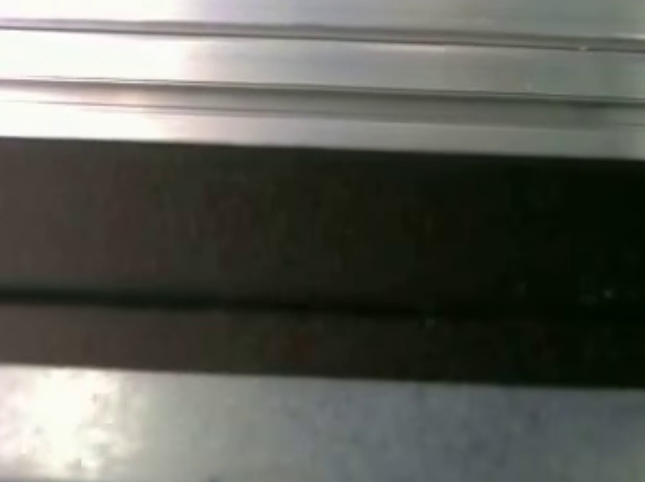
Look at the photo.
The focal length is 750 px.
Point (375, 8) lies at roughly 21.8 cm from the camera.
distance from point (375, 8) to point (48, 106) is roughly 10.1 cm
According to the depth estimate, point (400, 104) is 22.0 cm from the camera.
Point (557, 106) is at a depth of 21.5 cm.
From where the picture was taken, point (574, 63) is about 21.3 cm away.
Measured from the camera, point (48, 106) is 22.9 cm away.
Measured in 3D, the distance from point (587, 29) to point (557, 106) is 2.5 cm.
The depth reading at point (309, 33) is 22.1 cm.
